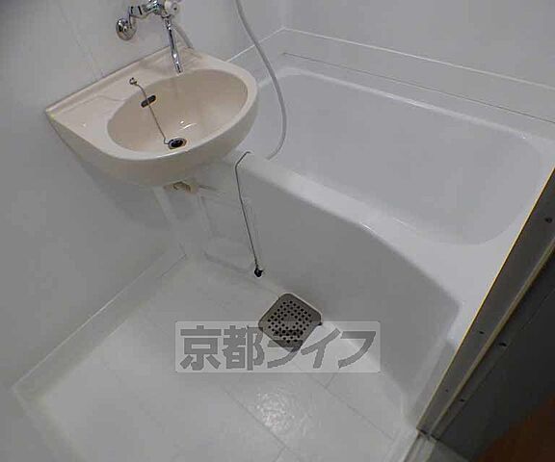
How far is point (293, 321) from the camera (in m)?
1.161
